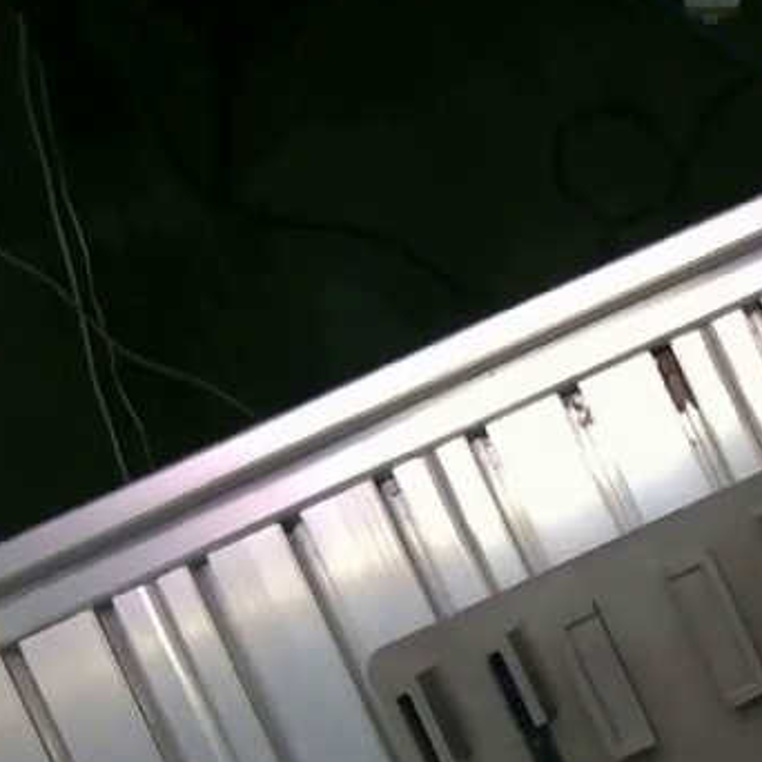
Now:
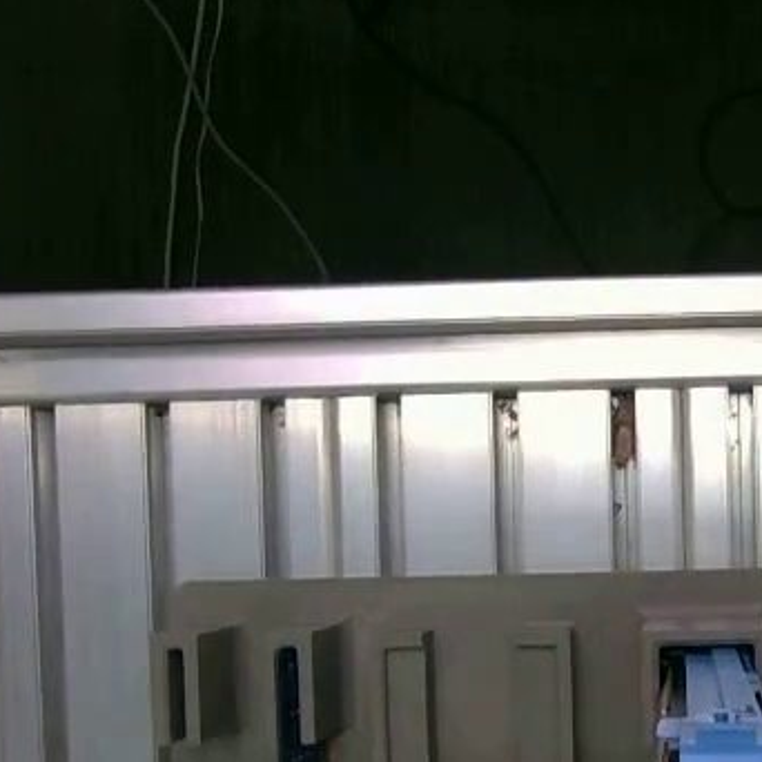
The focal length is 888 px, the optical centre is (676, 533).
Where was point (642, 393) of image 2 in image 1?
[676, 342]
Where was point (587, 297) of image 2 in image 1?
[600, 285]
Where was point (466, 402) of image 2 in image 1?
[540, 408]
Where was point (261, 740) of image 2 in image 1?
[496, 743]
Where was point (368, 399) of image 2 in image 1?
[460, 441]
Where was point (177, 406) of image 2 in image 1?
[307, 513]
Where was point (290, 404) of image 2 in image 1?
[398, 472]
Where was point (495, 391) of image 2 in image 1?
[559, 390]
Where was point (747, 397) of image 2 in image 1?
[758, 312]
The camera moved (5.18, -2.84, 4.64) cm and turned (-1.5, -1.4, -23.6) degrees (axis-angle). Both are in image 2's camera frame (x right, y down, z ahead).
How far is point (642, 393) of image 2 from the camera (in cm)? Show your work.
Match in image 1: (676, 342)
Lens distortion: small
Without the rotation = (676, 342) rotated by (1.5, 1.4, 23.6) degrees = (779, 338)
Disparity in x = 779 - 642 = 137 px
Pixels from centre = 779 - 676 = 103 px
Depth = (focal length * move right - pixels from centre * move ahead) / disparity = (888 * 5.18 - 103 * 4.64) / 137 = (4599.84 - 477.92) / 137 = 4121.92 / 137 = 30.1 cm
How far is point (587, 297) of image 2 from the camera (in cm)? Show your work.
Match in image 1: (600, 285)
Lens distortion: small
Without the rotation = (600, 285) rotated by (1.5, 1.4, 23.6) degrees = (732, 255)
Disparity in x = 732 - 587 = 145 px
Pixels from centre = 732 - 676 = 56 px
Depth = (focal length * move right - pixels from centre * move ahead) / disparity = (888 * 5.18 - 56 * 4.64) / 145 = (4599.84 - 259.84) / 145 = 4340 / 145 = 29.9 cm
